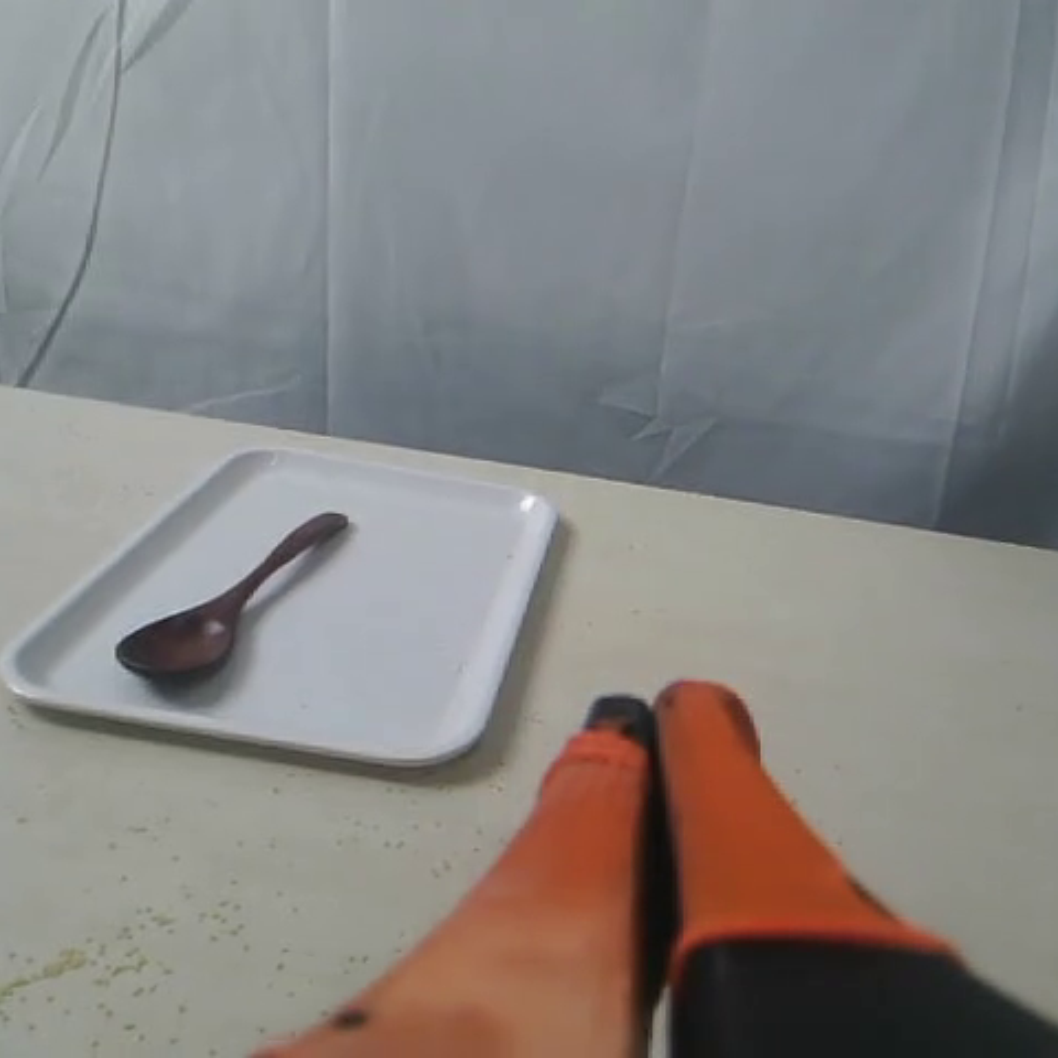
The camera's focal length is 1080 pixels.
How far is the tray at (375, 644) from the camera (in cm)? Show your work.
Actual size ≈ 19.3 cm
Edges: (99, 567), (514, 637)
Size in pixels = √((514 − 99)² + (637 − 567)²) = 421 px
Distance from the camera = focal length × actual size ÷ size in pixels = 1080 × 19.3 ÷ 421 = 49.5 cm
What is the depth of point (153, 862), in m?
0.366
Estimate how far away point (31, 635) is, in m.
0.449
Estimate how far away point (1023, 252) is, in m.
0.750
